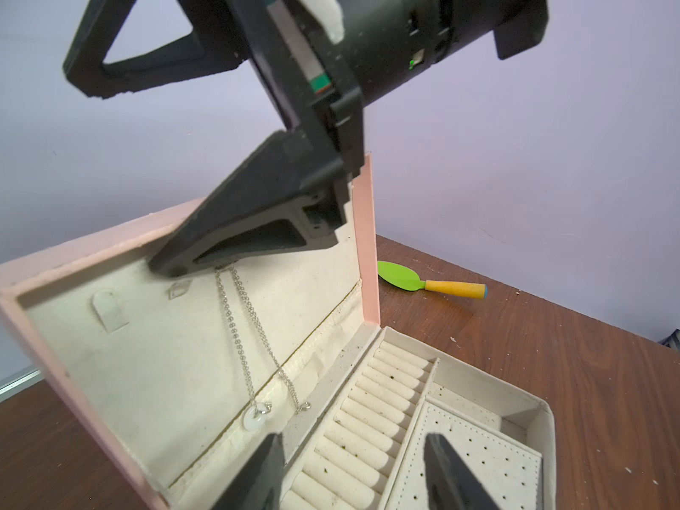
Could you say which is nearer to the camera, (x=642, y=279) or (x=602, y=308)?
(x=642, y=279)

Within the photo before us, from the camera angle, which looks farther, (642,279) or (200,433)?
(642,279)

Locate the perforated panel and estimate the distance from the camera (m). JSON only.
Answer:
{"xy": [480, 459], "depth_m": 0.217}

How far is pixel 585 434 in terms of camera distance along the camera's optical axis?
12.44 inches

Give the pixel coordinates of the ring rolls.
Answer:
(383, 398)

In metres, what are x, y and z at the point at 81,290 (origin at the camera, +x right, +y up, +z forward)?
(-0.097, -0.013, 0.110)

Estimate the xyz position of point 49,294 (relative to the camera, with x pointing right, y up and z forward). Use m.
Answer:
(-0.101, -0.013, 0.102)

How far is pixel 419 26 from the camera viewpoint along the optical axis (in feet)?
0.406

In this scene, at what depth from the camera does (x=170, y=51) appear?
157 mm

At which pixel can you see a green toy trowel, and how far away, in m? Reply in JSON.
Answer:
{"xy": [401, 279], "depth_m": 0.524}

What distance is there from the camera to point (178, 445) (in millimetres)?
150

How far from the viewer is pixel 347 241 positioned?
0.277 metres

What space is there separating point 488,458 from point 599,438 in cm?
21.4

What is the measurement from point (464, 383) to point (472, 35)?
275 millimetres

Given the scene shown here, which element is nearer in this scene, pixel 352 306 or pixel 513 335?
pixel 352 306

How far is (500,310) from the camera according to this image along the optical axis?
483 millimetres

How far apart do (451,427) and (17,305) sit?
0.897 ft

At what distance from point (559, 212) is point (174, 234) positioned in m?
0.628

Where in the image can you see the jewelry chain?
[237,340]

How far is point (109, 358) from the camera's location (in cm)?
12.0

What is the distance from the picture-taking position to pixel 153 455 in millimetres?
139
